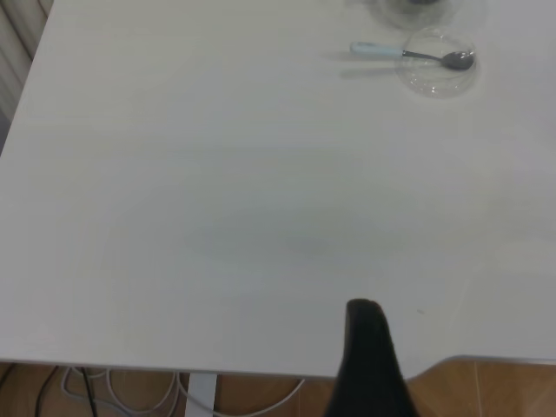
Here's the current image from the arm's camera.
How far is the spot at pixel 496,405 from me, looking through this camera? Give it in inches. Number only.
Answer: 50.7
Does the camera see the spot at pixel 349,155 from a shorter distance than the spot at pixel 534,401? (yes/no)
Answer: yes
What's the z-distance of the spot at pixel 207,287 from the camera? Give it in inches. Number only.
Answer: 19.0
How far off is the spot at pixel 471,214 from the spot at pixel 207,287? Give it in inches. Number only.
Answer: 10.2
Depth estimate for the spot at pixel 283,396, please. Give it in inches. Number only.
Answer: 53.3
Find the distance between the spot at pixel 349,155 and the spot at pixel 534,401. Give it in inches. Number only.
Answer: 41.4
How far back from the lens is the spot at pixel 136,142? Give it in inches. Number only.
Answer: 21.5
